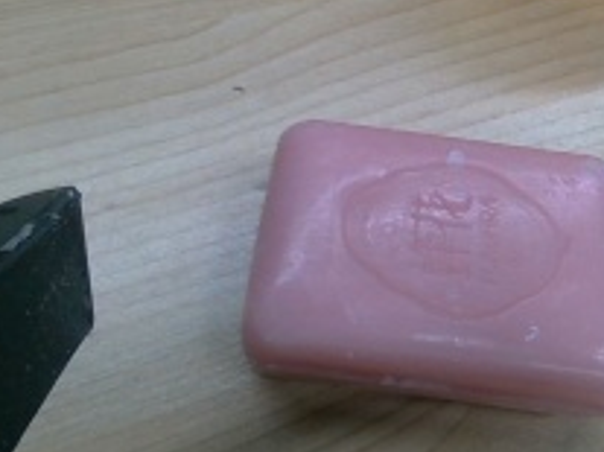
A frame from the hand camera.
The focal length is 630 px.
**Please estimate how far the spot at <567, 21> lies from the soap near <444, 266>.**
about 10.8 centimetres

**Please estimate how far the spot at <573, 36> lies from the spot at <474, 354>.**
about 11.5 centimetres

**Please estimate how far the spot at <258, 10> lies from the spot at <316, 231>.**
about 8.9 centimetres

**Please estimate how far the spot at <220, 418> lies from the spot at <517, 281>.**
about 6.8 centimetres

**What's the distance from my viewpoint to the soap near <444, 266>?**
about 12.0 centimetres

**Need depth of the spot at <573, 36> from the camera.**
about 18.2 centimetres

